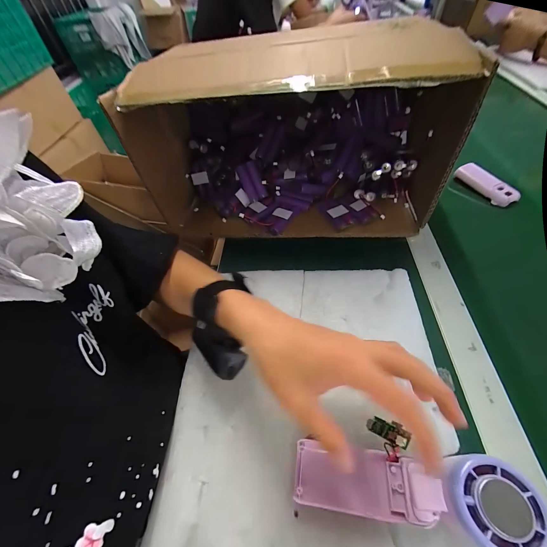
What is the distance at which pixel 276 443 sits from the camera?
245 millimetres

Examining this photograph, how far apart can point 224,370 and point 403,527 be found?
0.192 meters

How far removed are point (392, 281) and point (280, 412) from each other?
21.8 cm

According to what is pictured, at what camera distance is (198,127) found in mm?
456

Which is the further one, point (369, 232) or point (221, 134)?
point (221, 134)

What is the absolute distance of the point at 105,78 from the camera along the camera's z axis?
208.6cm

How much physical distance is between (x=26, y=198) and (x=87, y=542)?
222 millimetres

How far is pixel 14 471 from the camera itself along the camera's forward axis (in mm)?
136

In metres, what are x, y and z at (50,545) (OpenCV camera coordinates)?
(-0.131, 0.160, 0.149)

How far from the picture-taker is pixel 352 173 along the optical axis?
449mm

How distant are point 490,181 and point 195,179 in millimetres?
537

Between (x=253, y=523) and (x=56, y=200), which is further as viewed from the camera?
(x=253, y=523)

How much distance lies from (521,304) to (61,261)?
2.230ft

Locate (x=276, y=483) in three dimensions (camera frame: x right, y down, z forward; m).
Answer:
(0.002, 0.191, 0.230)

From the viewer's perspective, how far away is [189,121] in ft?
1.474

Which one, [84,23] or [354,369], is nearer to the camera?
[354,369]

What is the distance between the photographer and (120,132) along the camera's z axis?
31.9 cm

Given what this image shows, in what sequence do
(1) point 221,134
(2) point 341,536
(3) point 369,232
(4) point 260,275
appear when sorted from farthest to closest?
(1) point 221,134 → (3) point 369,232 → (4) point 260,275 → (2) point 341,536

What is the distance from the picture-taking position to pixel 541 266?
441 millimetres

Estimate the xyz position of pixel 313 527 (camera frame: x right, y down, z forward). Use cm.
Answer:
(3.3, 21.1, 21.1)

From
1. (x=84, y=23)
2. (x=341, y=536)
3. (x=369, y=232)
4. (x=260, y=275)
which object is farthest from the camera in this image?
(x=84, y=23)

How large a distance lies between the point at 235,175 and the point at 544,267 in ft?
1.841

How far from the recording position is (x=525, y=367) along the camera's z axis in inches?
18.68
